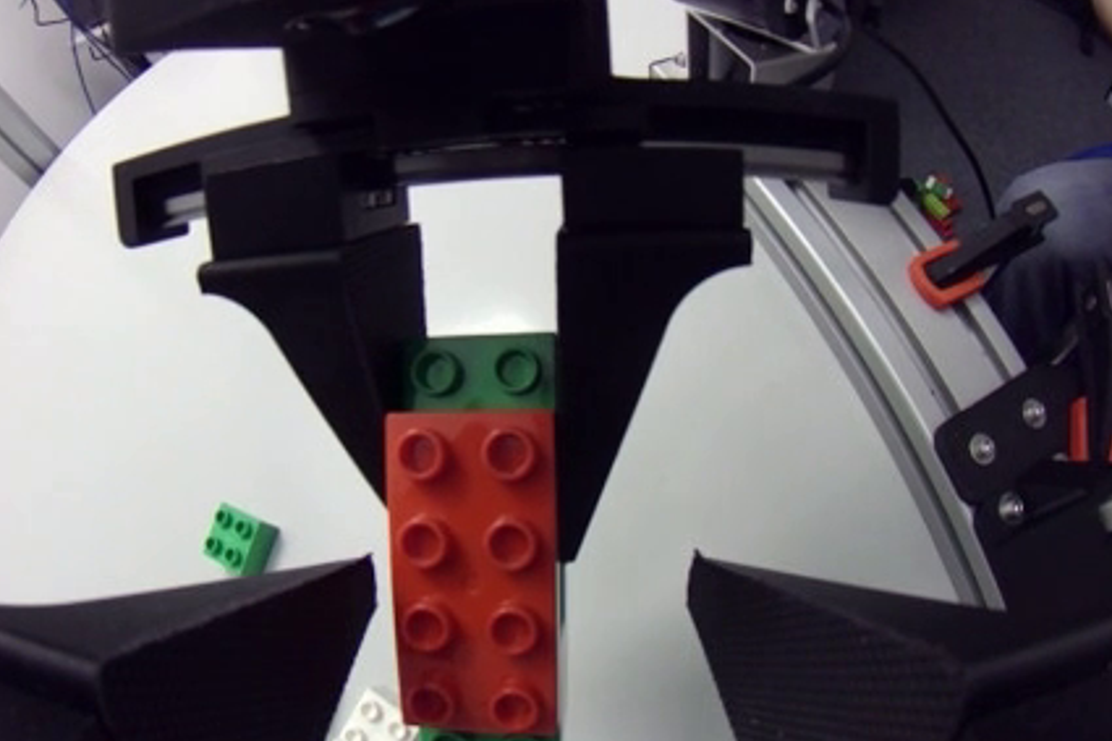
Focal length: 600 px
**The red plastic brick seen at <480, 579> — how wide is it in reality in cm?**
Best guess: 3.0 cm.

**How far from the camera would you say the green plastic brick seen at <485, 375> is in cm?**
About 11.4 cm from the camera.

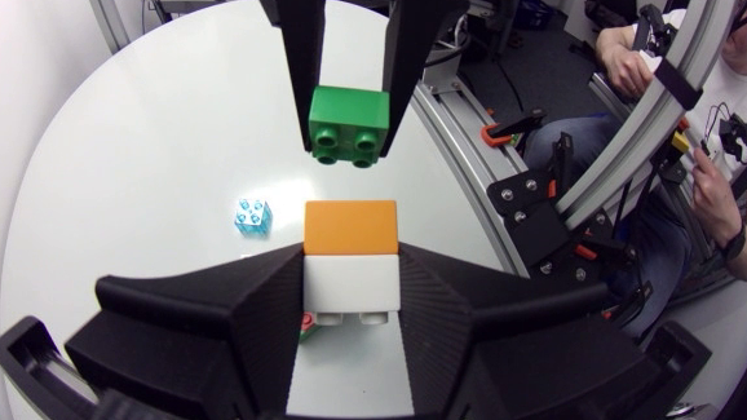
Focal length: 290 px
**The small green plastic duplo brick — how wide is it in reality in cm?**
Best guess: 3.0 cm.

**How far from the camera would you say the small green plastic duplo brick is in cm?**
About 11.1 cm from the camera.

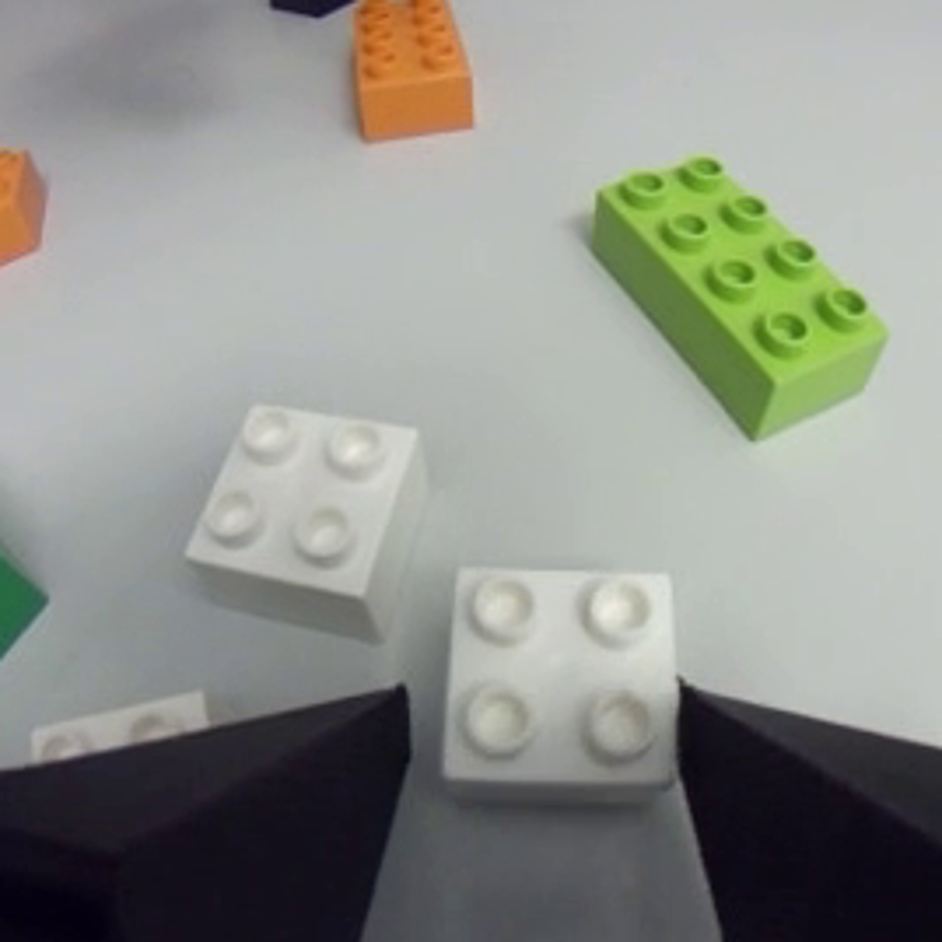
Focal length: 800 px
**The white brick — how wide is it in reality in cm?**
Best guess: 3.2 cm.

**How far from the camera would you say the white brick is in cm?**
About 10.7 cm from the camera.

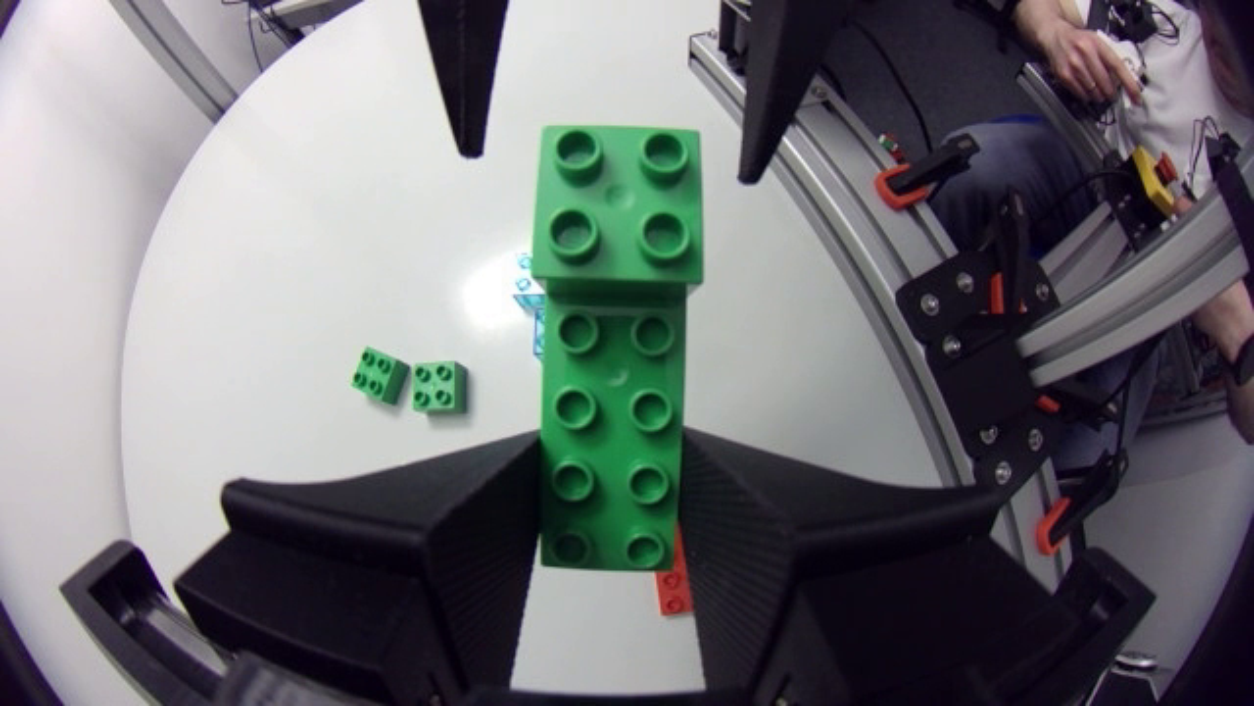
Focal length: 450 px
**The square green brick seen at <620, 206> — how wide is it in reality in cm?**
Best guess: 3.3 cm.

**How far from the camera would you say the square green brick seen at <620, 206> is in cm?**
About 8.7 cm from the camera.

